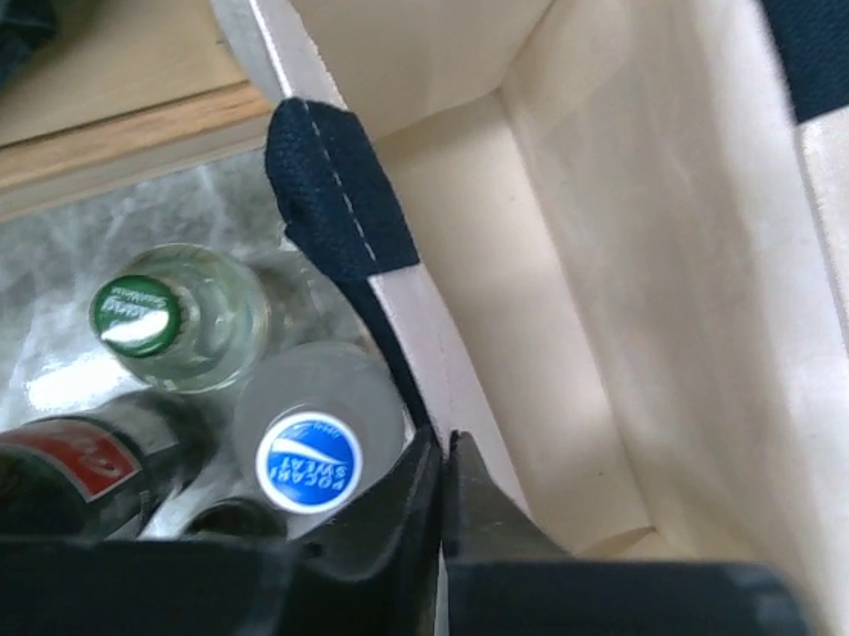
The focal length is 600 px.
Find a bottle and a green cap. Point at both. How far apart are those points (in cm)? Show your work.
Bottle: pixel (92, 473), depth: about 20.4 cm
Green cap: pixel (135, 312), depth: about 19.1 cm
Difference in the image plane: about 5.8 cm
Depth difference = 20.4 - 19.1 = 1.3 cm
Total distance = sqrt(difference in the image plane^2 + depth difference^2) = sqrt(5.8^2 + 1.3^2) = 5.9 cm
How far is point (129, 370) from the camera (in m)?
0.22
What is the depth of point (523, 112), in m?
0.35
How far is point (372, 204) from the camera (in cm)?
13.0
